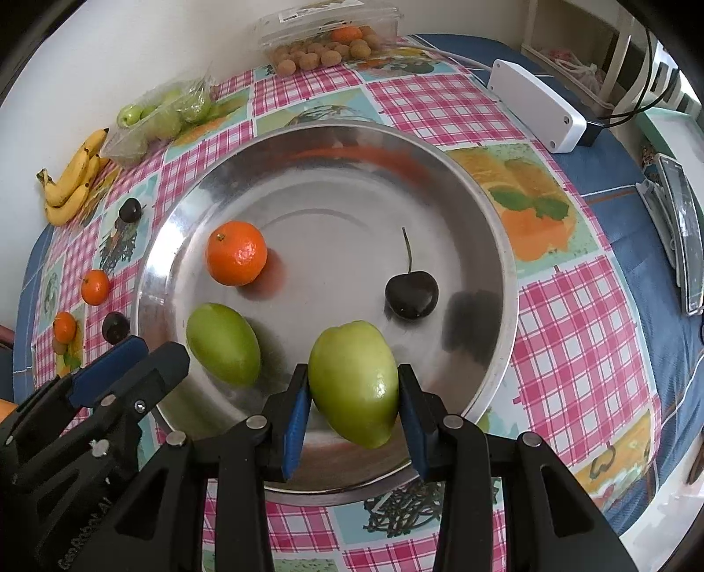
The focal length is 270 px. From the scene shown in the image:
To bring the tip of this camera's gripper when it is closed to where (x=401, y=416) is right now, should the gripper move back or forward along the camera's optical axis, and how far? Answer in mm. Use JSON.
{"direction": "back", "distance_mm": 28}

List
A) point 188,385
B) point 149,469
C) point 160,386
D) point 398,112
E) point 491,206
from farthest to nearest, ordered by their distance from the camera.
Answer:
point 398,112 > point 188,385 > point 491,206 > point 160,386 > point 149,469

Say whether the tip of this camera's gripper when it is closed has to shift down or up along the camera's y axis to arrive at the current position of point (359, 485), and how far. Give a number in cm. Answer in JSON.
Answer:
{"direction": "down", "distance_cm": 4.3}

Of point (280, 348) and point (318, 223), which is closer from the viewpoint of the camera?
point (280, 348)

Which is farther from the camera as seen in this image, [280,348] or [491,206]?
[280,348]

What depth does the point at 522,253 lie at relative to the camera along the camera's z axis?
0.491 feet

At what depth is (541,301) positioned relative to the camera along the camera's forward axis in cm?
13.9

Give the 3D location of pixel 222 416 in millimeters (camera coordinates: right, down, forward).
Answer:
(-79, 70, 142)

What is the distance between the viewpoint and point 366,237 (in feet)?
0.549

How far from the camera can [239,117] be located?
0.232 metres

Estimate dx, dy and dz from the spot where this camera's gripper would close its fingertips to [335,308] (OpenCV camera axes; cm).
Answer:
(-1.0, -3.3, 2.8)

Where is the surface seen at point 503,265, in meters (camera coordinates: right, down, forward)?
(0.074, -0.018, 0.116)

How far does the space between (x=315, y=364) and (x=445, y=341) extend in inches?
2.87

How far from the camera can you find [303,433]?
92 millimetres

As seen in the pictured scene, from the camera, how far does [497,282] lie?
118 mm

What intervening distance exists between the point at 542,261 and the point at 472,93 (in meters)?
0.202

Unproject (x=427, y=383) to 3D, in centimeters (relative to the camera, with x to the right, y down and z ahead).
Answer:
(4.1, 4.3, 13.5)

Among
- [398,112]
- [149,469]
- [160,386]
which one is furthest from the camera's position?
[398,112]

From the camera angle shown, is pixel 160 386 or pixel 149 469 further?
pixel 160 386

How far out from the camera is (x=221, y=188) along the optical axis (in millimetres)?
177

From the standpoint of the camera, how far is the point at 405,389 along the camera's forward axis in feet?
0.323

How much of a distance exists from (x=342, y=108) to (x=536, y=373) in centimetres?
27.1

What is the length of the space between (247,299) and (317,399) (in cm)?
9.1

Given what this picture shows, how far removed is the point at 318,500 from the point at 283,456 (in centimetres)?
5.4

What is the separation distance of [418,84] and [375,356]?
0.283 meters

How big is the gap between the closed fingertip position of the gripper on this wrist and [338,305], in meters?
0.046

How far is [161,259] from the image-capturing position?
0.529ft
